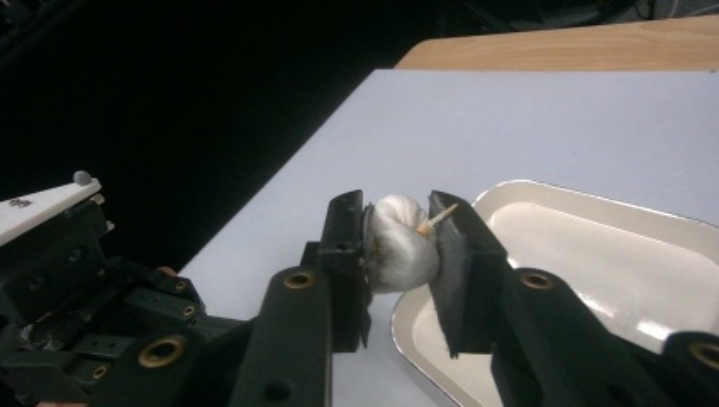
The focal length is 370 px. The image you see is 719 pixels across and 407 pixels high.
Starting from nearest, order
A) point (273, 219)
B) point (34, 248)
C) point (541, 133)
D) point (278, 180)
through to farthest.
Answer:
point (34, 248)
point (541, 133)
point (273, 219)
point (278, 180)

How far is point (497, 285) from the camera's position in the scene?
7.3 cm

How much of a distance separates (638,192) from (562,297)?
0.23m

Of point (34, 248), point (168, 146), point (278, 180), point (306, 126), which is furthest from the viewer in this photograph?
point (306, 126)

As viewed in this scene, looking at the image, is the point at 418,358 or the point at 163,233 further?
the point at 163,233

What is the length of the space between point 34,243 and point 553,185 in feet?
0.94

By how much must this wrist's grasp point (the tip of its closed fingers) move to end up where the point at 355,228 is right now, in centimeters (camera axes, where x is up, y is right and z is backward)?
(0.1, -1.0, 3.0)

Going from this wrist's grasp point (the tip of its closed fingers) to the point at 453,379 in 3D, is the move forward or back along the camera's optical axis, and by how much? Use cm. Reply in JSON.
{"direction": "forward", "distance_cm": 10.9}

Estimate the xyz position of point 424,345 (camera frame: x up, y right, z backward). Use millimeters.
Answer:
(-94, 44, -244)

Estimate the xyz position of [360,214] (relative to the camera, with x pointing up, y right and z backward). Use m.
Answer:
(-0.003, 0.000, -0.092)

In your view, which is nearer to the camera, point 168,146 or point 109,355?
point 109,355

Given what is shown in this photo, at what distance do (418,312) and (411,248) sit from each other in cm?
18.9

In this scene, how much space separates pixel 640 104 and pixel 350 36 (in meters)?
1.05

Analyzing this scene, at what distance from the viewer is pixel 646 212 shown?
205mm

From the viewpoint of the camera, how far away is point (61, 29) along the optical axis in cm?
85.2

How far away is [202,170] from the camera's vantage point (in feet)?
3.51

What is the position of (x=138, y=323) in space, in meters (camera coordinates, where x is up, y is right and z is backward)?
(-0.062, -0.114, -0.189)

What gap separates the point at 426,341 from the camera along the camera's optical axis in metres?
0.25

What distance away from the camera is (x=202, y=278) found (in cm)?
45.6

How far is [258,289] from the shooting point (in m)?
0.38

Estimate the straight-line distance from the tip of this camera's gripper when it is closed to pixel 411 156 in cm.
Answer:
28.2

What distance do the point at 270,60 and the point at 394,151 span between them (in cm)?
82.0

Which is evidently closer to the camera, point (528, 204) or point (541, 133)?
point (528, 204)

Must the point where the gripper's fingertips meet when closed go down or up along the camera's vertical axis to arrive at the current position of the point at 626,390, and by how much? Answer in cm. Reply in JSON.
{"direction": "down", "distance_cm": 1.7}

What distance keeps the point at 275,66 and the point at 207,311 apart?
2.846 ft

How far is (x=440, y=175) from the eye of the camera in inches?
13.56

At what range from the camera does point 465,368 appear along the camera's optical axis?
0.22 metres
